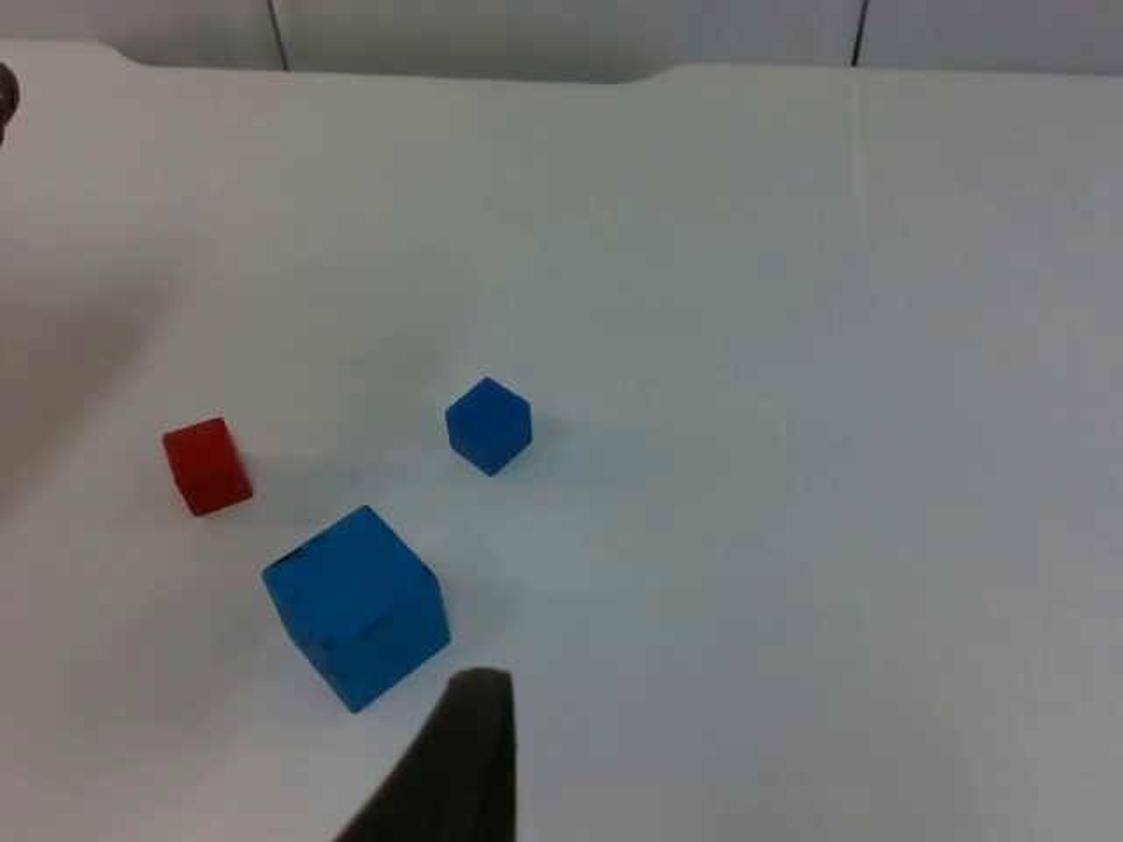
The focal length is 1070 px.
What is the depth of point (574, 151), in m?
0.67
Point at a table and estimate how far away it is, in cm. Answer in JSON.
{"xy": [792, 262], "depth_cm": 59.4}
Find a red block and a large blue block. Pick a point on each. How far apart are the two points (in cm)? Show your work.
Red block: pixel (207, 467), depth ≈ 47.5 cm
Large blue block: pixel (357, 606), depth ≈ 40.0 cm
Offset across the image ≈ 9.4 cm
Depth offset = 47.5 - 40.0 = 7.5 cm
Straight-line distance = √(offset across the image² + depth offset²) = √(9.4² + 7.5²) = 12.0 cm
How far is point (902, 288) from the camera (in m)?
0.58
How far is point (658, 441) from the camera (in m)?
0.51
